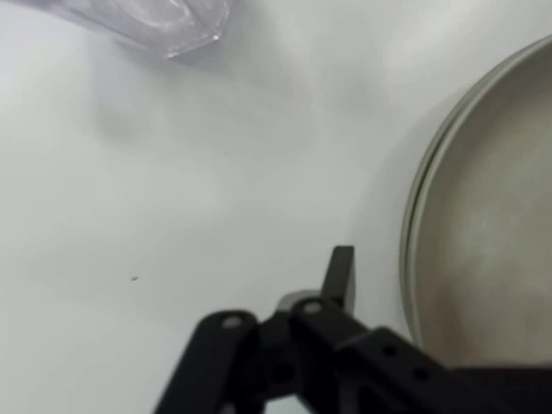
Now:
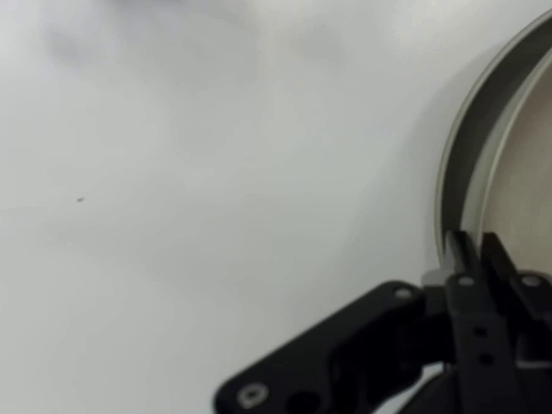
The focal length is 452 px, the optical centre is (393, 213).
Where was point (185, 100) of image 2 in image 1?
[236, 170]
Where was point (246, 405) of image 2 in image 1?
on the gripper
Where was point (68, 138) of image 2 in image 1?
[122, 217]
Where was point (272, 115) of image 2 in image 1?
[323, 179]
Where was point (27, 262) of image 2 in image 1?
[82, 346]
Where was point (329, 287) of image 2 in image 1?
hidden
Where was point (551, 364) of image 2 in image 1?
on the gripper
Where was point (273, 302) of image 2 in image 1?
hidden
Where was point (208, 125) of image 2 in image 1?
[260, 194]
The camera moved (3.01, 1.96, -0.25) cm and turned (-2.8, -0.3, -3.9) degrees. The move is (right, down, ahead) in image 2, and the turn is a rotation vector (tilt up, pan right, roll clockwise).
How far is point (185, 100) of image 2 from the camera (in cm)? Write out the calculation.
Match in image 1: (236, 170)
Lens distortion: small
Corrected for the turn = (236, 170) rotated by (2.8, 0.3, 3.9) degrees = (242, 137)
Shift in x = 242 - 185 = 57 px
Pixels from centre = 242 - 393 = -151 px
Depth = (focal length * move right - pixels from centre * move ahead) / shift = (452 * 3.01 - (-151) * (-0.25)) / 57 = (1360.52 - 37.75) / 57 = 1322.77 / 57 = 23.2 cm
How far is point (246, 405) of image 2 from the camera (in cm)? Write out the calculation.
Match in image 1: it moves with the camera, so can't triangulate
Depth: about 8.3 cm
